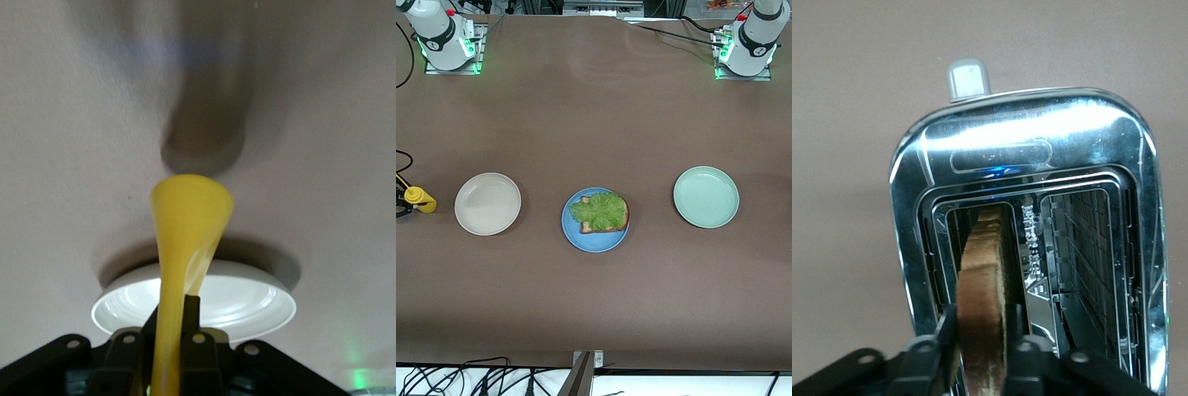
depth of the toaster at 1025,149: 16 centimetres
the surface at 1183,257 distance to camera: 36 centimetres
the surface at 951,129 camera distance: 16 centimetres
the surface at 1033,71 z distance from camera: 33 centimetres
